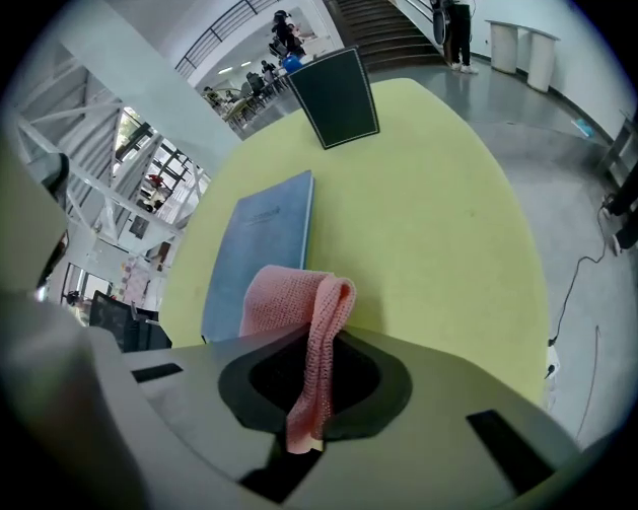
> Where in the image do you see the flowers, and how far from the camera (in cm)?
I'd need a view that shows the flowers, and this one doesn't.
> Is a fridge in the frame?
No
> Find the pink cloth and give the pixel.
<297, 308>
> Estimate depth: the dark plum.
I can't find the dark plum in this picture.
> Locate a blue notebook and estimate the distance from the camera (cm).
<259, 247>, 17.5 centimeters
